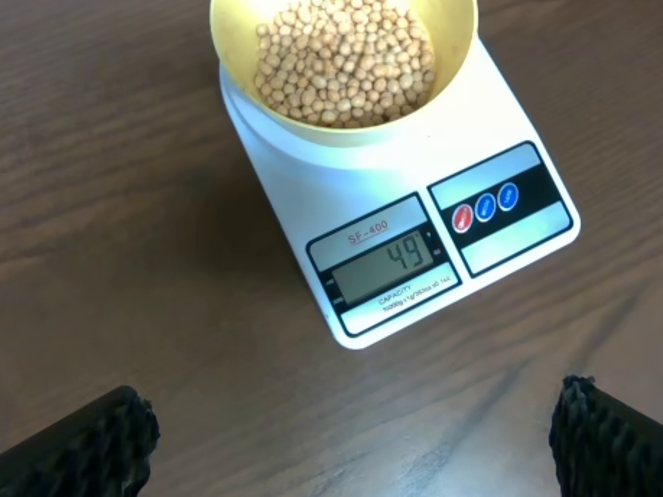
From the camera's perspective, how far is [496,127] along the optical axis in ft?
0.85

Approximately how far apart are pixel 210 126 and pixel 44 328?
146mm

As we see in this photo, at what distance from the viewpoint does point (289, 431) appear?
0.809 ft

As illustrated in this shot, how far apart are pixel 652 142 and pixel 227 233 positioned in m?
0.27

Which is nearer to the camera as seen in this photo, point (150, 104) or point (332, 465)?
point (332, 465)

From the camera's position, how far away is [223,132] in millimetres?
286

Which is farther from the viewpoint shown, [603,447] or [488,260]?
[488,260]

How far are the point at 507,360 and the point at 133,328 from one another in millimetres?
205

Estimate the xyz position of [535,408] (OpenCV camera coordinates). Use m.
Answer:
(0.110, 0.086, 0.246)

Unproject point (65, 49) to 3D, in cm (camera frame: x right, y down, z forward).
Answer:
(-16.6, -12.4, 30.1)

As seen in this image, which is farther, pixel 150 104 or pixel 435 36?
pixel 150 104

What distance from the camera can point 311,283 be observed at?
245 mm

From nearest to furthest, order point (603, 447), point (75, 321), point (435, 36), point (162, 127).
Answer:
point (603, 447)
point (435, 36)
point (75, 321)
point (162, 127)

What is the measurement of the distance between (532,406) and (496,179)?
0.12 meters

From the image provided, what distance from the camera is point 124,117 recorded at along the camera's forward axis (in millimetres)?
289

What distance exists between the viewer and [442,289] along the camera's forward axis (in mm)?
247

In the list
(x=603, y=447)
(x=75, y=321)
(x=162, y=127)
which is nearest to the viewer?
(x=603, y=447)

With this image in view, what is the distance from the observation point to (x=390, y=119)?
0.23 metres

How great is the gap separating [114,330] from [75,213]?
0.238 feet

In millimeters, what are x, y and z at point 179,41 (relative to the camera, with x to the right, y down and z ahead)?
(-95, -131, 301)

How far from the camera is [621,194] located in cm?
27.3

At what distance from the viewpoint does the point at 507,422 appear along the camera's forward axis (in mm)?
245

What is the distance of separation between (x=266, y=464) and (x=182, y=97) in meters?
0.22
